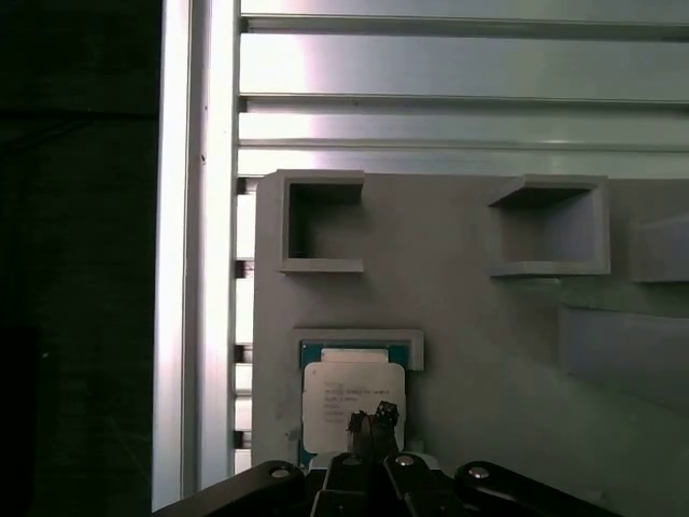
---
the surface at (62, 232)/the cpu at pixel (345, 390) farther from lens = The surface at (62, 232).
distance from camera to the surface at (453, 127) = 209 mm.
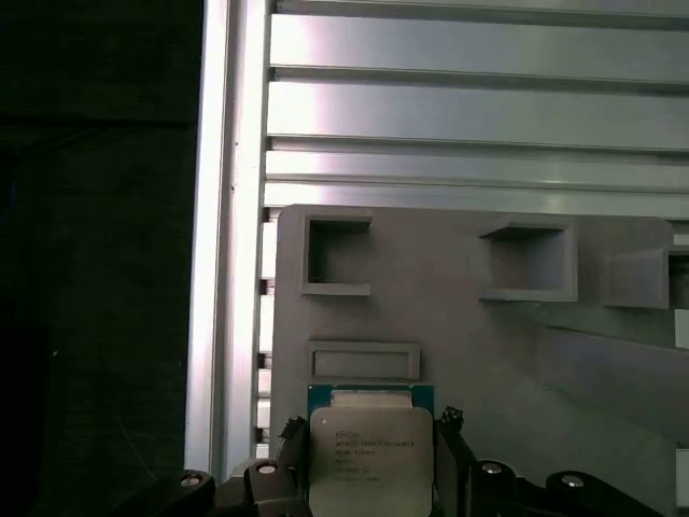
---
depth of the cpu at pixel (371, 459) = 146 mm.
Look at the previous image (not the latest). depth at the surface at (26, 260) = 1032 mm.
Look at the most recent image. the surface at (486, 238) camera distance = 230 mm.
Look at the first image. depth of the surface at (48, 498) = 1001 mm.
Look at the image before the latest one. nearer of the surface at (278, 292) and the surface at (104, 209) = The surface at (278, 292).
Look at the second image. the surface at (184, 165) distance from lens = 1084 mm.
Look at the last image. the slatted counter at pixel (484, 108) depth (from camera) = 241 mm.
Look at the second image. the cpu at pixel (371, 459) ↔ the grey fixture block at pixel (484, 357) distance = 107 mm.
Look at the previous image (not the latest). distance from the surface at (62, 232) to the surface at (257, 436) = 1076 mm.
